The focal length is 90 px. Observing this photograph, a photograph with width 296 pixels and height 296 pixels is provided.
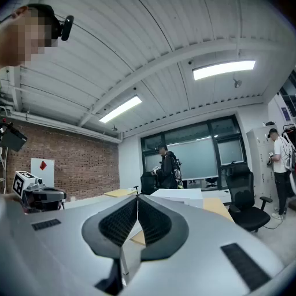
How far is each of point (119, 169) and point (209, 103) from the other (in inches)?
170.95

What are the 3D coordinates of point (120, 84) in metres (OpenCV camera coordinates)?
(-0.502, -1.238, 1.466)

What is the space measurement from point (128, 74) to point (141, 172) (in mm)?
3176

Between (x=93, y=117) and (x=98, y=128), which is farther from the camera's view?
(x=98, y=128)

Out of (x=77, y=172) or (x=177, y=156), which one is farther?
(x=177, y=156)

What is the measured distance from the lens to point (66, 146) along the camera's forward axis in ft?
6.924

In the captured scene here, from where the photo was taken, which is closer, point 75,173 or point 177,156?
point 75,173

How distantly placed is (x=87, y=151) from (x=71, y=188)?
4.524 feet

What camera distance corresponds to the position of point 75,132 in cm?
235.9

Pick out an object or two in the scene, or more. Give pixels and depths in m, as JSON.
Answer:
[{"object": "microwave", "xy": [183, 196], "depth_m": 0.667}]

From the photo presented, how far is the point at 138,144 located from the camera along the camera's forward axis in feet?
11.976

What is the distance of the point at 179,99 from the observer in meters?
2.225

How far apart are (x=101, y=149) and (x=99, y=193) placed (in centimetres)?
174.4

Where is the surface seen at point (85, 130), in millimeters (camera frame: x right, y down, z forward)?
(-2007, -605, 2451)

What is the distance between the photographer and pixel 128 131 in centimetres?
383.6

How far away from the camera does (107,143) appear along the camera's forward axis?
3.636 m

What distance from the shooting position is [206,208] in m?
0.771

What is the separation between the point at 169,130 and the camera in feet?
11.323
